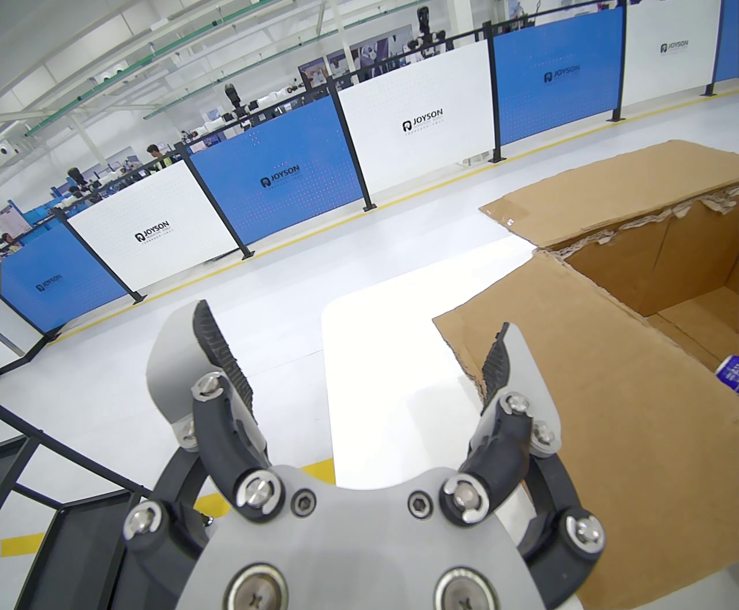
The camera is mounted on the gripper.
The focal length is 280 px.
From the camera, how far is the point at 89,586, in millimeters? I'd say 787mm.
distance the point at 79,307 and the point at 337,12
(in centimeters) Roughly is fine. Roughly 642cm in a straight line.
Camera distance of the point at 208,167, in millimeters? About 2448mm.
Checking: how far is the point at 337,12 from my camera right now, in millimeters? It's roughly 4776mm from the lens.
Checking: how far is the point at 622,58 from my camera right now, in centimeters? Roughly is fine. I'd say 243cm.
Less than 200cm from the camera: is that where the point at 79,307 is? nope
